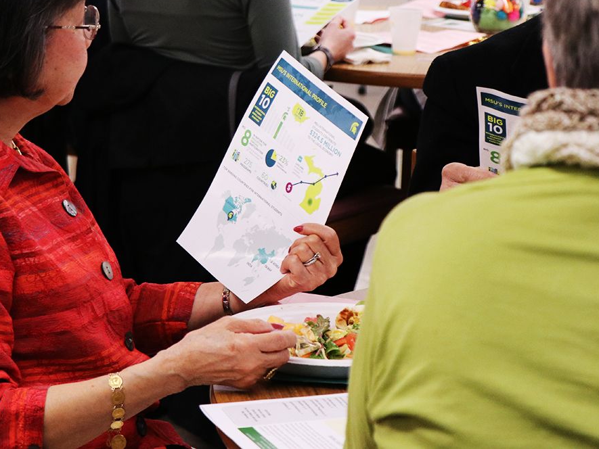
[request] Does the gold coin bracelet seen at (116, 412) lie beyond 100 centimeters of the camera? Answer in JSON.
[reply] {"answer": true}
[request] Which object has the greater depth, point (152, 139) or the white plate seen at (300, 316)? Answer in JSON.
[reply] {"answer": "point (152, 139)"}
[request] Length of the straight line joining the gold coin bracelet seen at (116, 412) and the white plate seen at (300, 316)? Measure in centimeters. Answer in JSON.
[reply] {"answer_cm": 35.4}
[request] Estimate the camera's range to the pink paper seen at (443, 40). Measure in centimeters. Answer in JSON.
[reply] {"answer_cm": 357.3}
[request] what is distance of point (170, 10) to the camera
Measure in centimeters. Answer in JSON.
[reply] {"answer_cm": 316.8}
